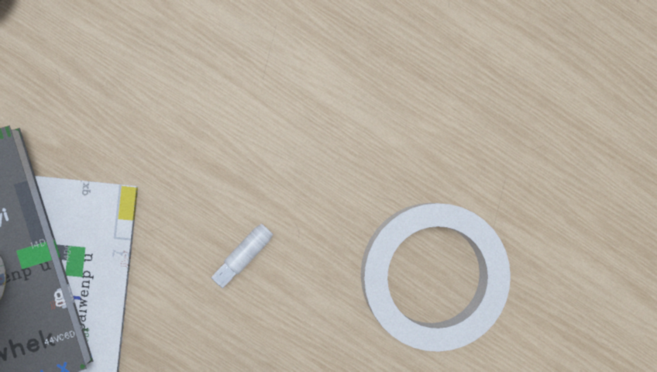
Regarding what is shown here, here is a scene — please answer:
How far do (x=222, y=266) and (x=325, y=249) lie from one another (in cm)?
7.9

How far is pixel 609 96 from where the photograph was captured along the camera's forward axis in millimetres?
631

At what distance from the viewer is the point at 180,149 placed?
0.604 m

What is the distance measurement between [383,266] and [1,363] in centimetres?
27.8

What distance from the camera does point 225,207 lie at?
1.990 feet

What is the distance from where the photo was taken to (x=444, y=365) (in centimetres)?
62.1

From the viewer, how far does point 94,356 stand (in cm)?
58.8

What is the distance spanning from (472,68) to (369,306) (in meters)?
0.200

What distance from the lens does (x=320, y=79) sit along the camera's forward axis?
2.009ft

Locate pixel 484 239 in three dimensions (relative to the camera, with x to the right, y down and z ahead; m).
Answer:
(0.117, 0.040, 0.599)

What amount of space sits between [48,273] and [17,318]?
0.124 ft

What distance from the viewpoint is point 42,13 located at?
0.595 metres

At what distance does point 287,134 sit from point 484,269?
181 millimetres

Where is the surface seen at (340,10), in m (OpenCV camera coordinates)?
(0.009, -0.134, 0.614)

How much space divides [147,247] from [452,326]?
0.774 ft

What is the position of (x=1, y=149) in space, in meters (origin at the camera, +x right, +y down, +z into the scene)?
(-0.228, -0.025, 0.559)

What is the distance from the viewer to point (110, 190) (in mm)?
589

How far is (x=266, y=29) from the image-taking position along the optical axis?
0.609 metres
